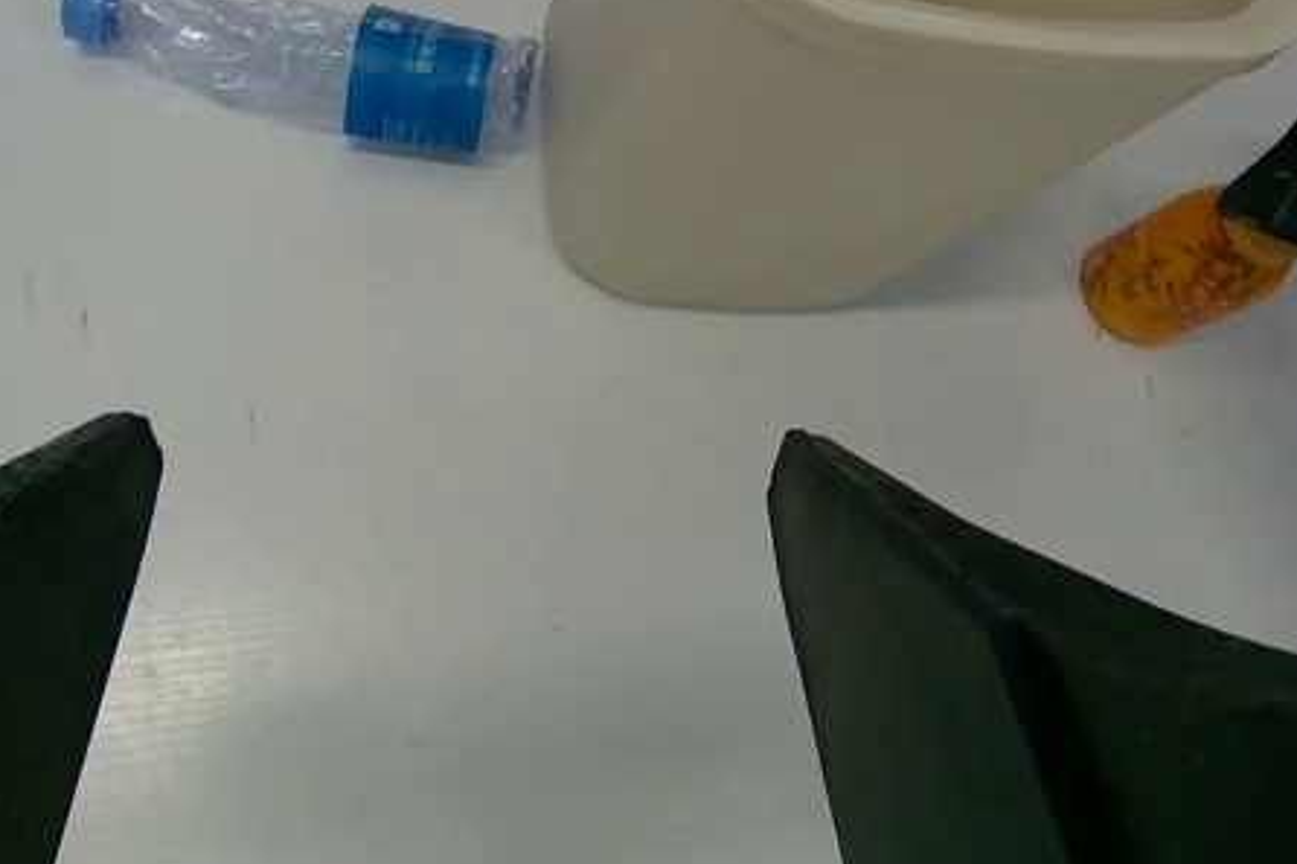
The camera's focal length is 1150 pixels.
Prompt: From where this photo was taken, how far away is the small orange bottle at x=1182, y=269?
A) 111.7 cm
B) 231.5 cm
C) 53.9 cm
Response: C

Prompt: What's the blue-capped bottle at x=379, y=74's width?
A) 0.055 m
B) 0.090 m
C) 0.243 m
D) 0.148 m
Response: A

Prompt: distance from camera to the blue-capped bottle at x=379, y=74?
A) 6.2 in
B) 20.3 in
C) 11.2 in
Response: B

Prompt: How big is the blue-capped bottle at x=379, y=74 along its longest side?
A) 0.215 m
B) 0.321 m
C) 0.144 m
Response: A

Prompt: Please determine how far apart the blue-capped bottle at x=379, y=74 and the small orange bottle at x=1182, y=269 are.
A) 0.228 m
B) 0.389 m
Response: B

